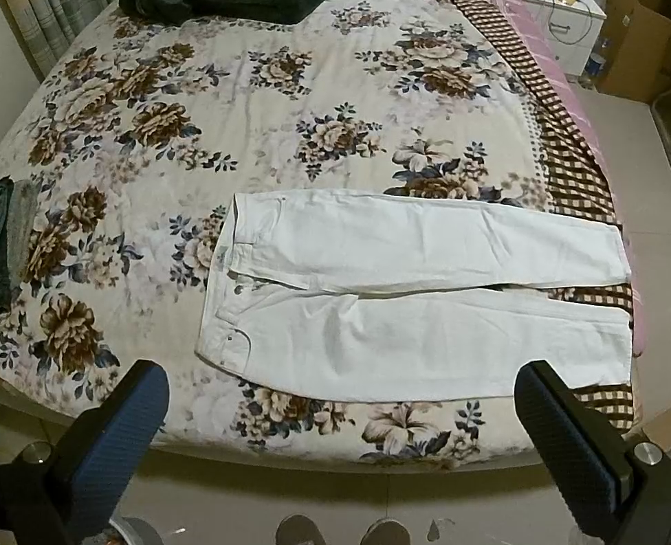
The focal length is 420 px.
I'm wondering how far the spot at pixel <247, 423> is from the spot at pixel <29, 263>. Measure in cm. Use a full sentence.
A string stretched from the spot at pixel <29, 263> to the spot at pixel <247, 423> would measure 62.3 cm.
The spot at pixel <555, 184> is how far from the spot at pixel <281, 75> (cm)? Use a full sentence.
Measured point to point, the spot at pixel <281, 75> and the spot at pixel <555, 184> are 72.8 cm apart.
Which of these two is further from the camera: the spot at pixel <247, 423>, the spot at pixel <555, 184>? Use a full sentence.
Of the spot at pixel <247, 423> and the spot at pixel <555, 184>, the more remote from the camera is the spot at pixel <555, 184>.
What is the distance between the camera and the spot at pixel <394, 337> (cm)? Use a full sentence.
In camera coordinates, the spot at pixel <394, 337> has a depth of 70.3 cm.
